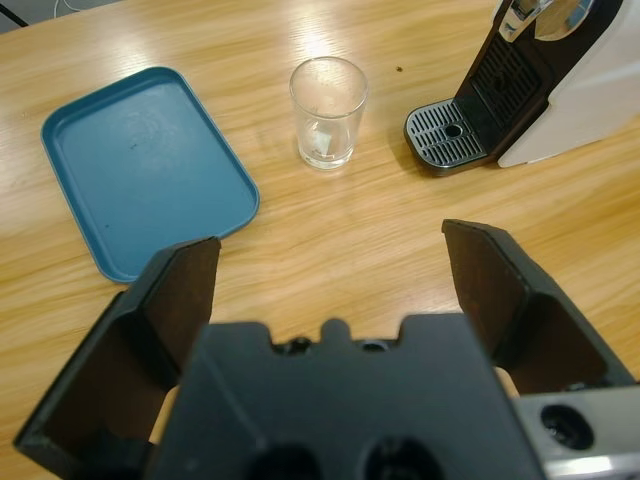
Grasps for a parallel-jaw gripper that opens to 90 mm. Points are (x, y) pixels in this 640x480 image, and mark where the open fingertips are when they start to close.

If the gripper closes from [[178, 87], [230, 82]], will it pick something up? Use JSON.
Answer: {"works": false, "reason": "off_balance"}

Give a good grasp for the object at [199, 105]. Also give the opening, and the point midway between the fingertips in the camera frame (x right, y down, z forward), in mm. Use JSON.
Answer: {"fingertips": [[180, 122], [234, 116]], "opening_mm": 62, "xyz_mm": [-139, -163, 347]}

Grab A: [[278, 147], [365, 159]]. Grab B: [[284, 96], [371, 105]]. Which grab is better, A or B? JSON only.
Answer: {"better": "B", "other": "slips"}

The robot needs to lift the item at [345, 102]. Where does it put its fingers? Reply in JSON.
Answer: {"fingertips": [[282, 105], [371, 114]]}

